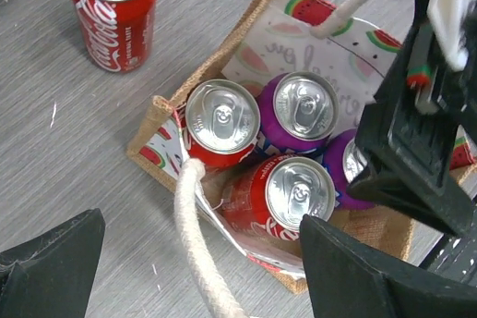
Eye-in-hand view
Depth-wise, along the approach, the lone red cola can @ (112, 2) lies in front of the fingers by 6.7 in.
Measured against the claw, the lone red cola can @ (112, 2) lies left.
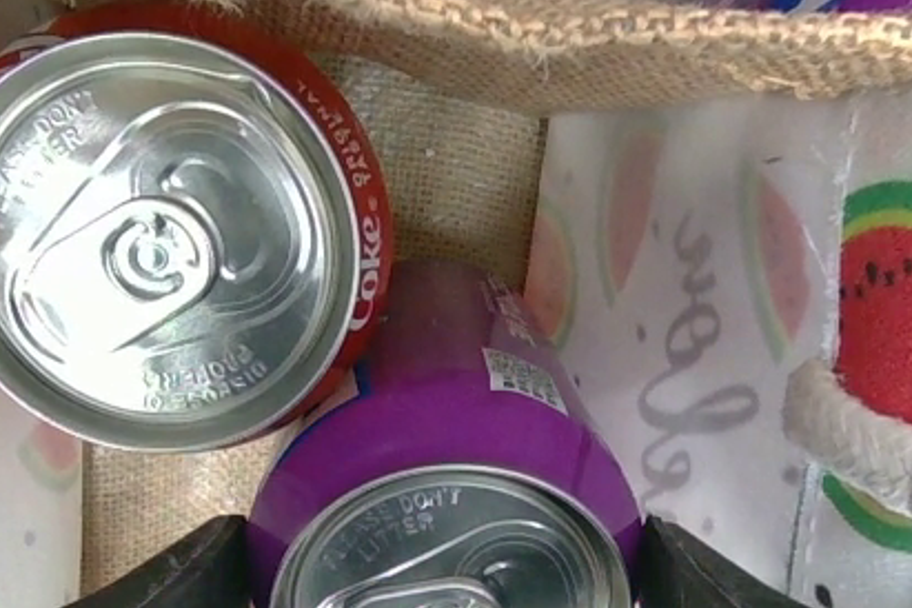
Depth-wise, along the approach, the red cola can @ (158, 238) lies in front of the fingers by 0.3 in.
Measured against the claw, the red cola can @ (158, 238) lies left.
